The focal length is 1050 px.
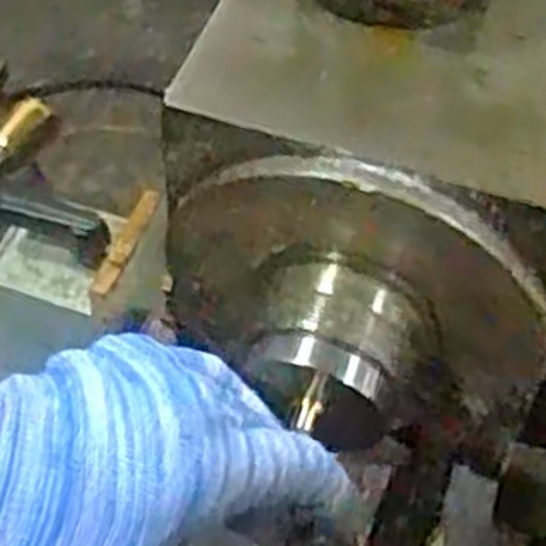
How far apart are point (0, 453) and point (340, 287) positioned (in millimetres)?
140

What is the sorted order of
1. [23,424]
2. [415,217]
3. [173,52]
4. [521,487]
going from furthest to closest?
[173,52], [521,487], [415,217], [23,424]

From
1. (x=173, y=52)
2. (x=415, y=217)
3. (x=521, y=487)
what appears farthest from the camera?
(x=173, y=52)

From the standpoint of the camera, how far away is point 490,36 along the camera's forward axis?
390 millimetres

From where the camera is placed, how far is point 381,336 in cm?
38.1

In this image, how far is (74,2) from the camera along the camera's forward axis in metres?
2.089

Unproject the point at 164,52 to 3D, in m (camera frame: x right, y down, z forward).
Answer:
(-0.213, -0.438, 2.044)

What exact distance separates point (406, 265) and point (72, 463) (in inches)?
5.71

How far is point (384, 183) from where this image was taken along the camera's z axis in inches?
13.95

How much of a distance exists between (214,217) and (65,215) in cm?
33.6

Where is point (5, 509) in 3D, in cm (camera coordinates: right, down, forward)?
(-7.3, 6.5, 29.0)

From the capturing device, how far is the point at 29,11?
2.132 meters

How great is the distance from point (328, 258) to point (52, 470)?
13.9 centimetres

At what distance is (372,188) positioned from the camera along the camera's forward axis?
1.164 ft

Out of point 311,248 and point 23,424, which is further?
point 311,248

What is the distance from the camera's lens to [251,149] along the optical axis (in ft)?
1.232

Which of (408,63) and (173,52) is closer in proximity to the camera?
(408,63)

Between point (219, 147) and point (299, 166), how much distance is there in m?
0.033

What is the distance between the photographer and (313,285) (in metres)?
0.385

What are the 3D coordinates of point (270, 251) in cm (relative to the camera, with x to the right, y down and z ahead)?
(-0.1, -0.8, 39.8)

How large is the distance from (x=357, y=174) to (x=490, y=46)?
7.8cm

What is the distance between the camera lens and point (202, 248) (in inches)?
16.00

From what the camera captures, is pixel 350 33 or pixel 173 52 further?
pixel 173 52
